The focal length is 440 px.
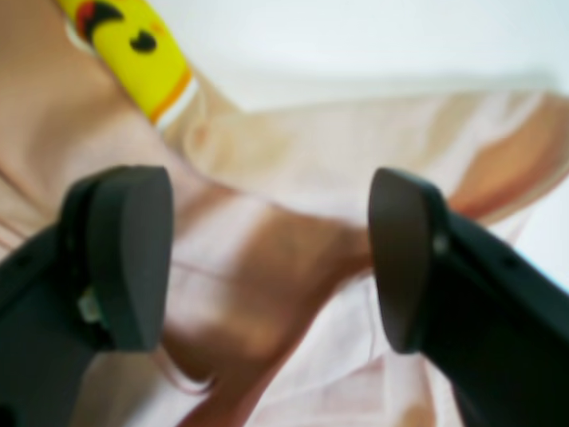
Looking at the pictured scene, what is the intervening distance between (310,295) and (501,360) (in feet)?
0.375

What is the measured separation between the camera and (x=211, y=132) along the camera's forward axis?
0.456ft

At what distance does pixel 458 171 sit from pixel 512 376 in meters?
0.115

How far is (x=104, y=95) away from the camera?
16.5 centimetres

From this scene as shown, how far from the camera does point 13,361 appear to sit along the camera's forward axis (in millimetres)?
65

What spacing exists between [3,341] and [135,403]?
0.317 feet

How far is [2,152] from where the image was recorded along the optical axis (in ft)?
0.530

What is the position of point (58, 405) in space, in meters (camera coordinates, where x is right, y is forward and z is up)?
(-0.041, 0.077, -0.035)

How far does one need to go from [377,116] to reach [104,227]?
0.385 feet

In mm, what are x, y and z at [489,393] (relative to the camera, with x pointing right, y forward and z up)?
(33, 72, -29)

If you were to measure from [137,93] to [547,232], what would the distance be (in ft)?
0.591

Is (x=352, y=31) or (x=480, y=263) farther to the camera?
(x=352, y=31)

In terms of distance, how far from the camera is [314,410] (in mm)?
179

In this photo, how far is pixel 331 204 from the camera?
150 millimetres

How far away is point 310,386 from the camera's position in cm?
16.6

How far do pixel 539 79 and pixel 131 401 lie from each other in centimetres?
20.7

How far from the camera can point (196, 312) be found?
17.4 centimetres

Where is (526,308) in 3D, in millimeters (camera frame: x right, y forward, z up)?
(35, 64, -14)

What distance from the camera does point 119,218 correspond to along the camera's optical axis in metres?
0.079

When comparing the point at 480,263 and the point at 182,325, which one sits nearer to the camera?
the point at 480,263
